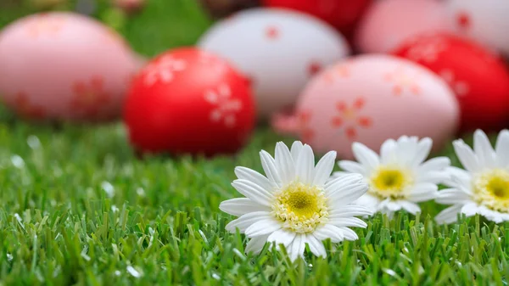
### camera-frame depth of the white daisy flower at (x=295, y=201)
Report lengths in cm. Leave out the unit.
23.8

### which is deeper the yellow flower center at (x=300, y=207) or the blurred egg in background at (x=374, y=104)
blurred egg in background

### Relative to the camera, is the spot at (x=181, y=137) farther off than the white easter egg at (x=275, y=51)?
No.

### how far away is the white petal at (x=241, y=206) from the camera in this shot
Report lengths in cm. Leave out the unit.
23.8

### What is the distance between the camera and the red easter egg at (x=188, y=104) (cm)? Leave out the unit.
37.5

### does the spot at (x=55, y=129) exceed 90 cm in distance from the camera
No.

